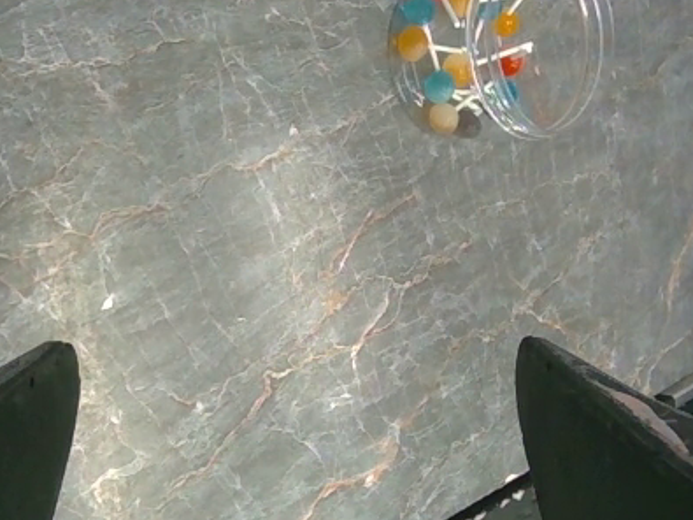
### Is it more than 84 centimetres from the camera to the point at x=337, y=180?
No

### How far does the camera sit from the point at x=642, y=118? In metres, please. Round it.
The point at x=642, y=118 sits 0.49 metres from the camera.

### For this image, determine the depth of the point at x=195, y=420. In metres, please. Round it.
The z-distance from the camera to the point at x=195, y=420 is 0.30 metres.

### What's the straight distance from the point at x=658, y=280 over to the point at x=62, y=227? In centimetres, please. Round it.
The real-world distance between the point at x=658, y=280 and the point at x=62, y=227 is approximately 40 centimetres.

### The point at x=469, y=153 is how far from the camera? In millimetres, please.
The point at x=469, y=153 lies at roughly 390 millimetres from the camera.

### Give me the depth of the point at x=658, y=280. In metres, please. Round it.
The distance between the lens and the point at x=658, y=280 is 0.52 metres.

